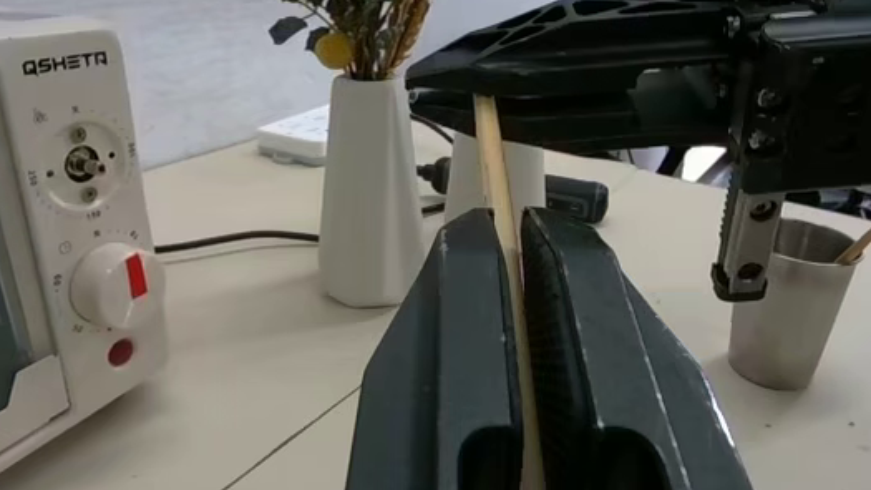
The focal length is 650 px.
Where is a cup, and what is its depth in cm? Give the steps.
Position in the image: (782, 331)
Endpoints: (758, 382), (820, 226)
Apparent size = √((820 − 758)² + (382 − 226)²) = 168 px
Physical size ≈ 9.6 cm
Distance from the camera = focal length × physical size / apparent size = 650 × 9.6 / 168 = 37.1 cm
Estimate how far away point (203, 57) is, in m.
0.695
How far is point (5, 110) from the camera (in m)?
0.239
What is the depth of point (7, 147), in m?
0.246
